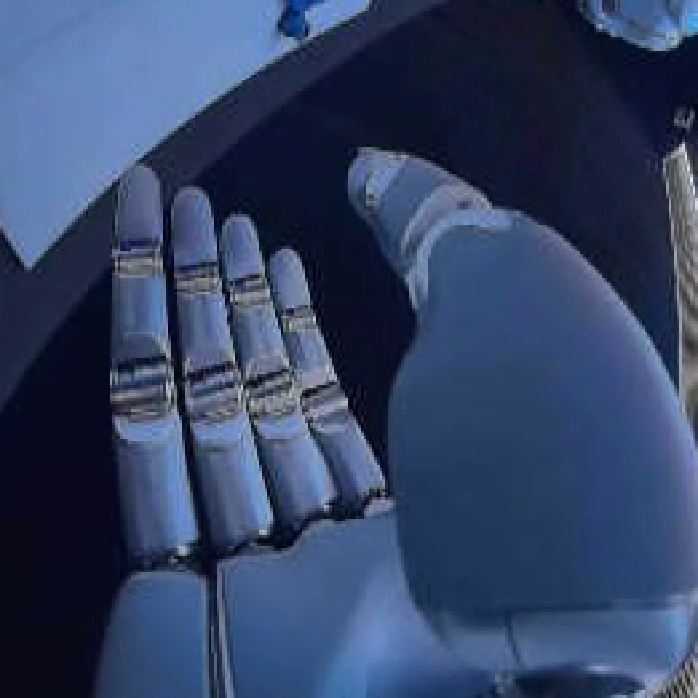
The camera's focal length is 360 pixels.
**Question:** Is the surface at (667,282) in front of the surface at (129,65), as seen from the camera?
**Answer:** no

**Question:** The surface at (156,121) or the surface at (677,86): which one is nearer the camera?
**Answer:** the surface at (156,121)

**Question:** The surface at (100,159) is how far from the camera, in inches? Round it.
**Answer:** about 7 inches

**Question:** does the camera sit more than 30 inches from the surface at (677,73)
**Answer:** yes

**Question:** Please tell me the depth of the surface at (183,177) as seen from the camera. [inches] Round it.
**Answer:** about 12 inches

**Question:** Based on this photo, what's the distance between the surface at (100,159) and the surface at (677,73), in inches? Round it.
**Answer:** about 113 inches

